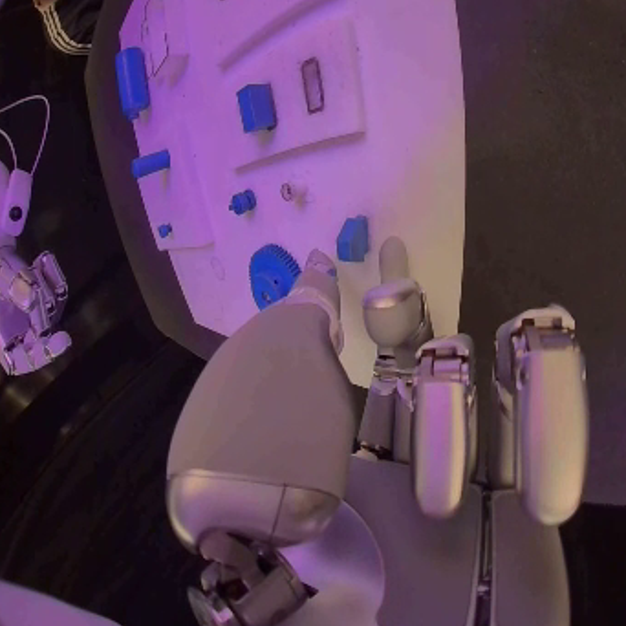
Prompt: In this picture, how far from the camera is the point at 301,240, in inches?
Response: I'd estimate 7.5 inches.

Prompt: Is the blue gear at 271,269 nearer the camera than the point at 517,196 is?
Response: no

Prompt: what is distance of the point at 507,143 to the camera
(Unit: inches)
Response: Estimated at 3.4 inches.

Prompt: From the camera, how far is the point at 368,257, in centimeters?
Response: 16.1 centimeters, roughly.

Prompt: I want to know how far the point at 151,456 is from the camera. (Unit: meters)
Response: Estimated at 0.555 meters.

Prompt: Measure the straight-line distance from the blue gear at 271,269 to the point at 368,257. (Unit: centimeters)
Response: About 8.2 centimeters apart.

